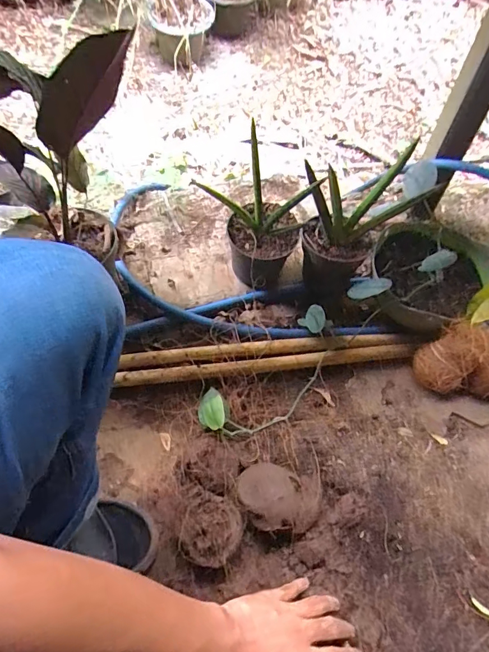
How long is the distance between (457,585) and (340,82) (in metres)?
1.879

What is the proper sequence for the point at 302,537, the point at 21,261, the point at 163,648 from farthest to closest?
the point at 302,537
the point at 163,648
the point at 21,261

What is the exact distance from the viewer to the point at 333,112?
1.740m

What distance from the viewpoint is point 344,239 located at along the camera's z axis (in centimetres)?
74.2

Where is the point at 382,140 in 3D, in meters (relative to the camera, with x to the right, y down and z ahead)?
(0.527, -0.705, 1.634)

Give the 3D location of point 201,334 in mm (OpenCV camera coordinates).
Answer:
(-75, 16, 736)

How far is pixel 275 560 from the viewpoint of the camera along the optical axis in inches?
20.57

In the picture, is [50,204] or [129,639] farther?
[50,204]

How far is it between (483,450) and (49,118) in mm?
774

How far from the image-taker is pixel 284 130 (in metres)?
1.635

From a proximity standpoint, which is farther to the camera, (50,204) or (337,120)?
(337,120)

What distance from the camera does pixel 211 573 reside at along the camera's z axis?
510 millimetres

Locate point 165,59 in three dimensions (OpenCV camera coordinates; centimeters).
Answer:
(-35.9, -120.7, 192.3)

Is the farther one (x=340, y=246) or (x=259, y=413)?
(x=340, y=246)

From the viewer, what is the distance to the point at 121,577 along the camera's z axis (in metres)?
0.295

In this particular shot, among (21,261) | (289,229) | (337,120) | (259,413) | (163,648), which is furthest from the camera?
(337,120)

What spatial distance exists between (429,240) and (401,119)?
122.7 centimetres

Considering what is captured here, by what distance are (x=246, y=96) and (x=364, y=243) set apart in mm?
1306

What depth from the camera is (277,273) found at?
77.3cm

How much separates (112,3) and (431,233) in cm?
156.2

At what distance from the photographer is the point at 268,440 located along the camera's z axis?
0.627m

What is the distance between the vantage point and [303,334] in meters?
0.728

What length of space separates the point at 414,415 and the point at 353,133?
1.291 meters
